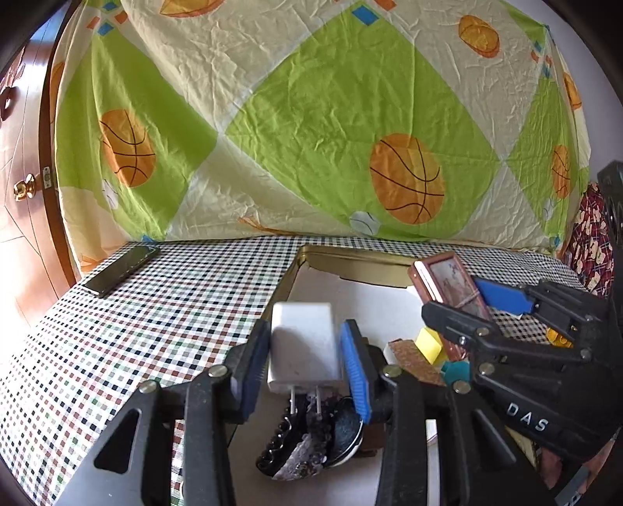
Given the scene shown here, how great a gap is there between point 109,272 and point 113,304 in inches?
4.04

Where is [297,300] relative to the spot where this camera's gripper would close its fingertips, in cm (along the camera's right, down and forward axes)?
(-0.8, 0.2, 12.4)

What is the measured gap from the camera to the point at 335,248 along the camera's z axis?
0.971ft

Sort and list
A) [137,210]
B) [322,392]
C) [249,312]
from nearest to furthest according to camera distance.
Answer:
1. [322,392]
2. [249,312]
3. [137,210]

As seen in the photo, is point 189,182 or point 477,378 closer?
point 477,378

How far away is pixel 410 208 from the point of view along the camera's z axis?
387 millimetres

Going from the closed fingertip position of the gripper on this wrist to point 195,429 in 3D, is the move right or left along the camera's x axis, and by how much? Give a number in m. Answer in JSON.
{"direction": "left", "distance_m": 0.029}

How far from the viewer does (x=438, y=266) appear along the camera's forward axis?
14.5cm

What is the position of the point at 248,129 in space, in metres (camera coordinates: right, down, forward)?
(-0.089, -0.216, 0.325)

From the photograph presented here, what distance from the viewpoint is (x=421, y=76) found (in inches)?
10.71

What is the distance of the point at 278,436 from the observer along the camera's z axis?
10.3 centimetres

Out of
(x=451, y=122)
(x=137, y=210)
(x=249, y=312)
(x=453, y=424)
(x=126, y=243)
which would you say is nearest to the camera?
(x=453, y=424)

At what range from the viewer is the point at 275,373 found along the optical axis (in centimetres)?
10.5

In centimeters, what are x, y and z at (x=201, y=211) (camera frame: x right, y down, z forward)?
(-18.5, -9.8, 39.2)

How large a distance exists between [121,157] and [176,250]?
217mm

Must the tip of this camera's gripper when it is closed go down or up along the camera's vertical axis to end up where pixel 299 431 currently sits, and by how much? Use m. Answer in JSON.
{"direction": "down", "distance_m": 0.053}

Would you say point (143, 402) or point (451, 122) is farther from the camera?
point (451, 122)

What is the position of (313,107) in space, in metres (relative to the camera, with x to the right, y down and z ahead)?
(0.013, -0.243, 0.307)

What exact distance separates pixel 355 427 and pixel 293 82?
411 mm

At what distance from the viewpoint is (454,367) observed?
0.144 m

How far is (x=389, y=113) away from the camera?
0.309 meters

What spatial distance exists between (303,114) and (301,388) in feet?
1.165

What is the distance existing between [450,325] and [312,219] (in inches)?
13.52

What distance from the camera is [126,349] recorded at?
7.33 inches

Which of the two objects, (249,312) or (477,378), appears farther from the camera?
(249,312)

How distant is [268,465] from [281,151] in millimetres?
385

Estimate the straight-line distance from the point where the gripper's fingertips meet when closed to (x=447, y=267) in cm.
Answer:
10.7
